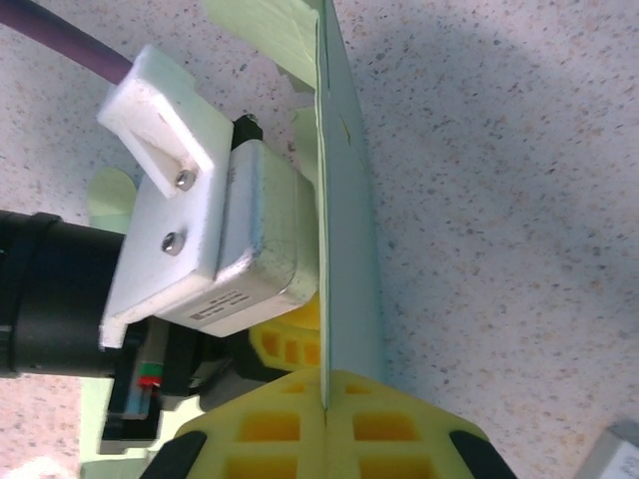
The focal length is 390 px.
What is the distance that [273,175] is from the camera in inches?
3.97

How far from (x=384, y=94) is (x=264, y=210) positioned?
0.521 ft

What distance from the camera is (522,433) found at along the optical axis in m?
0.184

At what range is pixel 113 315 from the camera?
11.0 centimetres

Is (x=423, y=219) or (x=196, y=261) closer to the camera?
(x=196, y=261)

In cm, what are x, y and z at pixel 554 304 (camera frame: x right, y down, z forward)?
(11.3, 3.0, 18.8)

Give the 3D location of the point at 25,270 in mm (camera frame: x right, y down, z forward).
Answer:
(-94, 9, 123)

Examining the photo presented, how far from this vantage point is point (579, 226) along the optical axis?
0.190 meters

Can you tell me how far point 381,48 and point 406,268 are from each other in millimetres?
129

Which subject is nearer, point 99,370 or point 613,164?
point 99,370

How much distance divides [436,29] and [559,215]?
0.403ft

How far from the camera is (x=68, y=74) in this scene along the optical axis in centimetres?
27.6

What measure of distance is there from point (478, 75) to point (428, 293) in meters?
0.122

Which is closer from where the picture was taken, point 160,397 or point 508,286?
point 160,397

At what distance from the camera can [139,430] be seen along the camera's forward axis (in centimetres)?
12.9

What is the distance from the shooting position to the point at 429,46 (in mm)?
219

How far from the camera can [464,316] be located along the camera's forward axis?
0.645ft
